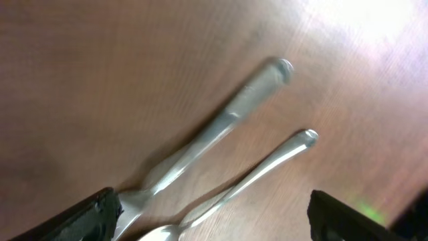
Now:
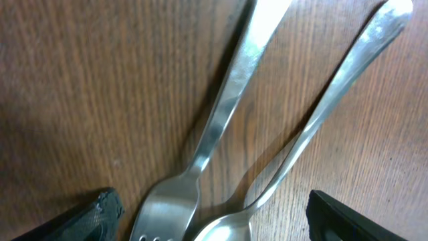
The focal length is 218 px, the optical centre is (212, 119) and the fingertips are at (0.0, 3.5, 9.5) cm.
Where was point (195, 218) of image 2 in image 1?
[144, 224]
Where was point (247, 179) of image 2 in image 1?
[189, 206]
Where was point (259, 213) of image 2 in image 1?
[189, 229]
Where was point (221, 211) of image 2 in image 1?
[165, 223]
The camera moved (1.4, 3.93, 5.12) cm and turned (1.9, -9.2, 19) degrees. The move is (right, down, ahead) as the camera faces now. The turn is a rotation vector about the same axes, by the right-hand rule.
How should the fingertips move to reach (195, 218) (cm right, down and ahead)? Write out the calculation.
In image 1: (144, 224)
Lens distortion: small
With the camera's turn undone = (144, 224) rotated by (-1.9, 9.2, -19) degrees = (218, 241)
Disparity in x = 218 − 195 = 23 px
Pixels from centre = 218 − 212 = 6 px
Depth = (focal length × move right − pixels from centre × move ahead) ÷ disparity = (218 × 1.4 − 6 × 5.12) ÷ 23 = (305.2 − 30.72) ÷ 23 = 274.48 ÷ 23 = 11.9 cm
Right of the camera = (x − centre x) × depth ÷ focal length = (195 − 212) × 11.9 ÷ 218 = -0.9 cm
Down from the camera = (y − centre y) × depth ÷ focal length = (218 − 119) × 11.9 ÷ 218 = 5.4 cm
Offset = (right, down, depth) − fingertips = (-0.9, 5.4, 11.9) − (0.0, 3.5, 9.5) = (-0.9, 1.9, 2.4) cm
Would closing now pinch that exact spot? no
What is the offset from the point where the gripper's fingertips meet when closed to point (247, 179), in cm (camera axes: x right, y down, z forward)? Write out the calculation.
In image 1: (189, 206)
Lens distortion: small
With the camera's turn undone = (189, 206) rotated by (-1.9, 9.2, -19) degrees = (255, 212)
Disparity in y = 212 − 179 = 33 px
Pixels from centre = 212 − 119 = 93 px
Depth = (focal length × move down − pixels from centre × move ahead) ÷ disparity = (218 × 3.93 − 93 × 5.12) ÷ 33 = (856.74 − 476.16) ÷ 33 = 380.58 ÷ 33 = 11.5 cm
Right of the camera = (x − centre x) × depth ÷ focal length = (247 − 212) × 11.5 ÷ 218 = 1.8 cm
Down from the camera = (y − centre y) × depth ÷ focal length = (179 − 119) × 11.5 ÷ 218 = 3.2 cm
Offset = (right, down, depth) − fingertips = (1.8, 3.2, 11.5) − (0.0, 3.5, 9.5) = (1.8, -0.3, 2.0) cm
Would closing now pinch that exact spot? no
